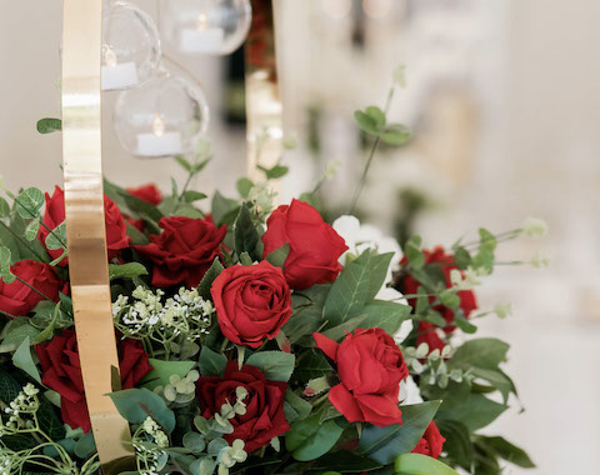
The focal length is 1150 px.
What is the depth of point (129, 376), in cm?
76.2
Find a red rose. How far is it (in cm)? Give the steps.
Position in the image: (71, 374)
Edge pixels: (41, 380), (149, 363)
Size in the image = √((149 − 41)² + (380 − 363)²) = 109 px
True size ≈ 7.3 cm
Depth = focal length × true size / size in the image = 1150 × 7.3 / 109 = 77.0 cm
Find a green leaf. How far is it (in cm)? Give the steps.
Position in the image: (398, 433)
Edge pixels: (365, 455), (440, 403)
Size in the image = √((440 − 365)² + (455 − 403)²) = 91 px
True size ≈ 6.4 cm
Depth = focal length × true size / size in the image = 1150 × 6.4 / 91 = 80.9 cm
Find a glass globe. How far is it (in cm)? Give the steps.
Position in the image: (161, 116)
Edge pixels: (115, 130), (206, 104)
Size in the image = √((206 − 115)² + (130 − 104)²) = 95 px
True size ≈ 8.4 cm
Depth = focal length × true size / size in the image = 1150 × 8.4 / 95 = 101.7 cm
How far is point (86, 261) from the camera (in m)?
0.713
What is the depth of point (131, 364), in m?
0.765
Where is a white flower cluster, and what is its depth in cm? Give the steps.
Position in the image: (163, 314)
Edge pixels: (113, 313), (211, 315)
Size in the image = √((211 − 113)² + (315 − 313)²) = 98 px
True size ≈ 6.6 cm
Depth = focal length × true size / size in the image = 1150 × 6.6 / 98 = 77.4 cm
